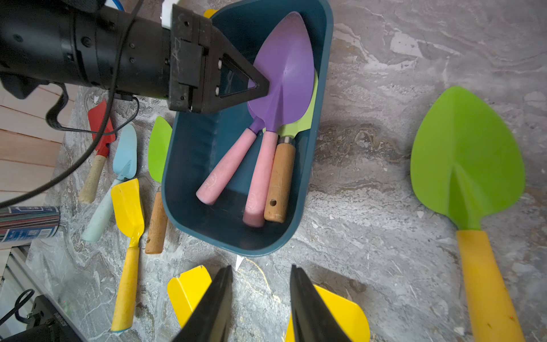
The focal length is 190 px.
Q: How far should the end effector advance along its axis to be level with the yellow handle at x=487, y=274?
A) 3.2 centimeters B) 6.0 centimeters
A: A
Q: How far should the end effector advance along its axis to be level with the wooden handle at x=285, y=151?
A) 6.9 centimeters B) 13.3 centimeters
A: B
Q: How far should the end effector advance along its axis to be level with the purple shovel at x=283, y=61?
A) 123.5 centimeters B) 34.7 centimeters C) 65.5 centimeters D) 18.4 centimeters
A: D
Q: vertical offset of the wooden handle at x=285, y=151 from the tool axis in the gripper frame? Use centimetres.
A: Up by 1.0 centimeters.
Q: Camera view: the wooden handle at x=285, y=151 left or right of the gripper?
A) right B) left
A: A
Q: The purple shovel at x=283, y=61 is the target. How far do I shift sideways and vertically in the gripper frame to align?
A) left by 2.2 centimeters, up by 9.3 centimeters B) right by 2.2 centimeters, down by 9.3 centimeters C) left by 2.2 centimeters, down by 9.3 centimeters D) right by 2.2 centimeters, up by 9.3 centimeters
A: D
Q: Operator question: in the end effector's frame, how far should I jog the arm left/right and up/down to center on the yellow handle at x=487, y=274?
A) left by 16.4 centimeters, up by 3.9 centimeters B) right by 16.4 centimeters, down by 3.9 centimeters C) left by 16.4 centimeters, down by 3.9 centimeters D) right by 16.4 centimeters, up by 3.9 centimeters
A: B
